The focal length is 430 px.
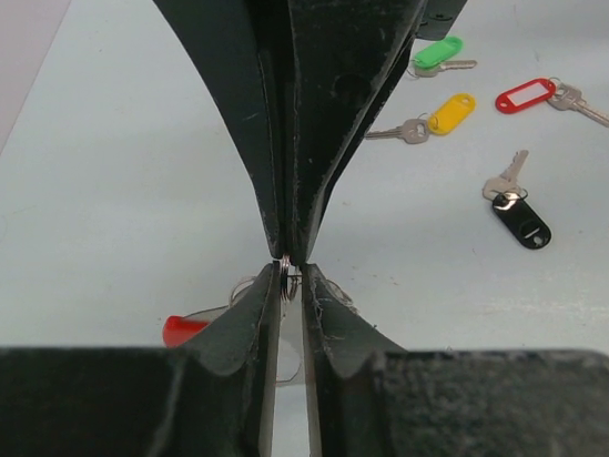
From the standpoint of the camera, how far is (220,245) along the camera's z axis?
360 millimetres

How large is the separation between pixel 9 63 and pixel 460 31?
47.5 centimetres

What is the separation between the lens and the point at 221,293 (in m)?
0.342

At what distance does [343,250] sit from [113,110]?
0.964 ft

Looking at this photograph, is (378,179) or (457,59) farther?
(457,59)

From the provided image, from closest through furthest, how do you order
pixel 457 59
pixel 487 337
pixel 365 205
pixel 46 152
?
pixel 487 337 → pixel 365 205 → pixel 457 59 → pixel 46 152

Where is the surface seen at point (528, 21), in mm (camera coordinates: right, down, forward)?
(205, -189, 394)

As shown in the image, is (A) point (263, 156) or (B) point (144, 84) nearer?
(A) point (263, 156)

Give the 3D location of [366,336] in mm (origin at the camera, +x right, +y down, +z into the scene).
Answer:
(12, 21, 85)

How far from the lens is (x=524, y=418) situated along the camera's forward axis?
0.032 m

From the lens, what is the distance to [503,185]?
13.12 inches

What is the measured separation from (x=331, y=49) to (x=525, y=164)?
1.019ft

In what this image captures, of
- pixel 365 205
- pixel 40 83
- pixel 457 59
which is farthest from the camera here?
pixel 40 83

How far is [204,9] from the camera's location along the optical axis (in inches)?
2.95

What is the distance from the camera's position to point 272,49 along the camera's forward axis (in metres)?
0.083

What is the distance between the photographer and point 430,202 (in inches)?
13.40

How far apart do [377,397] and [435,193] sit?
326mm

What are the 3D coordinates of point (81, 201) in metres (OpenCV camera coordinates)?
(-0.214, -0.026, 0.408)

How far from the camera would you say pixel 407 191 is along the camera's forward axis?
348 millimetres

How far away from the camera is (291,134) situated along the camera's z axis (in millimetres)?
104

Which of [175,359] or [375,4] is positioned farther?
[375,4]

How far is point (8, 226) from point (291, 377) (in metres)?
0.317

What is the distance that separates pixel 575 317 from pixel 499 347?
53 mm
